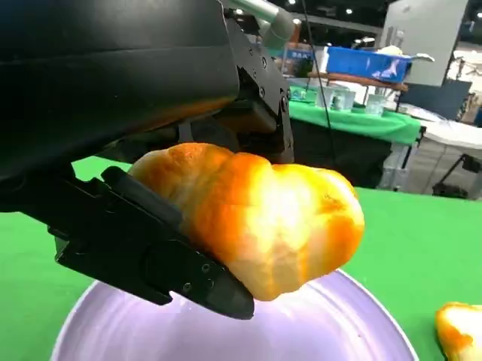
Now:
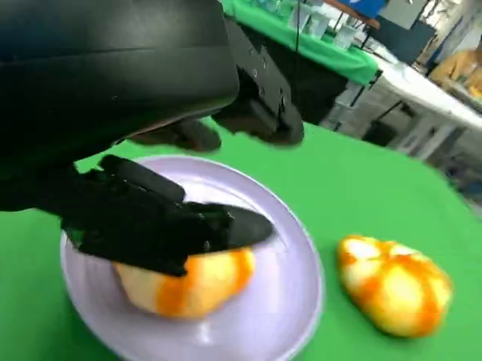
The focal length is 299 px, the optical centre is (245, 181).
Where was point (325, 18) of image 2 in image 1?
[350, 92]
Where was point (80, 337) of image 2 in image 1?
out of view
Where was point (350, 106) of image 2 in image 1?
[402, 168]
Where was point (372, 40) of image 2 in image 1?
[406, 106]
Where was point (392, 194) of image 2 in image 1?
out of view
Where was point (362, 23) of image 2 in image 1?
[391, 92]
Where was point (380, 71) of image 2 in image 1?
[424, 127]
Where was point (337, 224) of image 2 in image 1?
[424, 293]
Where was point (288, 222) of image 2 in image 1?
[354, 295]
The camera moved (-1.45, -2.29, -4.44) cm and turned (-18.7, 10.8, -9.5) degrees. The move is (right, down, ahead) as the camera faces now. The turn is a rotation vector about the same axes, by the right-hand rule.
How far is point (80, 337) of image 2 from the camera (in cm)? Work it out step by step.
Same point in image 1: out of view, so can't triangulate
Depth by eye ≈ 16.7 cm
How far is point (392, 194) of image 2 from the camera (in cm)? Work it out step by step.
Same point in image 1: out of view, so can't triangulate
Depth by eye ≈ 45.5 cm
